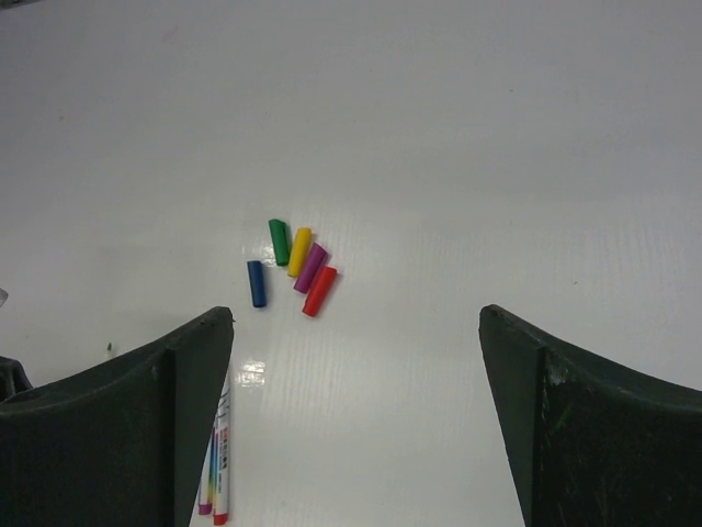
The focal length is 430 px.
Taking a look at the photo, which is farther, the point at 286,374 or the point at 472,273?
the point at 286,374

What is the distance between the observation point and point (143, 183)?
1.480ft

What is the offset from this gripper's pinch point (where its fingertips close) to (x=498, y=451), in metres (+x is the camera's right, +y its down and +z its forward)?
(0.091, 0.100, 0.123)

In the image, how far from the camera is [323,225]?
0.364 metres

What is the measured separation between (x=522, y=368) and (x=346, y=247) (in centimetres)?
24.9

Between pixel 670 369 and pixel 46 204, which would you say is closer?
pixel 670 369

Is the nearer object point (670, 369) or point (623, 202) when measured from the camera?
point (670, 369)

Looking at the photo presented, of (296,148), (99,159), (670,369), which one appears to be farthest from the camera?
(99,159)

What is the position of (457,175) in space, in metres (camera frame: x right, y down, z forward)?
(0.078, -0.073, 0.336)

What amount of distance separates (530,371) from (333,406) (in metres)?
0.232

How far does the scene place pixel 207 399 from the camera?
0.408 feet

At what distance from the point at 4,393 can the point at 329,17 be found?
41.9 centimetres

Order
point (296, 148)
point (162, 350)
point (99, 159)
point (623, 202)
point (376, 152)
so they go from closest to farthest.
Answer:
point (162, 350) < point (623, 202) < point (376, 152) < point (296, 148) < point (99, 159)

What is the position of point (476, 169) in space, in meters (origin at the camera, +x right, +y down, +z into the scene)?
(0.091, -0.077, 0.332)

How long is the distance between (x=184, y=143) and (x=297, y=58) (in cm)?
14.5

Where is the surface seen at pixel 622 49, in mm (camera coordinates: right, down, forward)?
(199, -165, 320)

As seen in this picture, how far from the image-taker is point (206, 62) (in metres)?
0.474

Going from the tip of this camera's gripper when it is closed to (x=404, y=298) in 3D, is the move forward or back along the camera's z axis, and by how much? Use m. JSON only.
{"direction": "forward", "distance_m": 0.172}

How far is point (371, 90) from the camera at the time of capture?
0.387 metres

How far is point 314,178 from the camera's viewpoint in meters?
0.380

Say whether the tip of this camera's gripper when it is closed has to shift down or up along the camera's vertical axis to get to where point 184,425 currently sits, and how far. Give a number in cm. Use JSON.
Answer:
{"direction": "down", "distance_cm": 2.4}

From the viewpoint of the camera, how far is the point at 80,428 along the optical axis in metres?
0.068

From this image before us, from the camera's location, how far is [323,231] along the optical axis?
36.2 centimetres

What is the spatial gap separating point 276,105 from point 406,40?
136mm

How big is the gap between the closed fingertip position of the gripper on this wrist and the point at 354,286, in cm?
18.9

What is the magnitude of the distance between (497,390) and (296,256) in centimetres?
24.6

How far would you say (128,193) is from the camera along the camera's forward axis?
1.489 ft
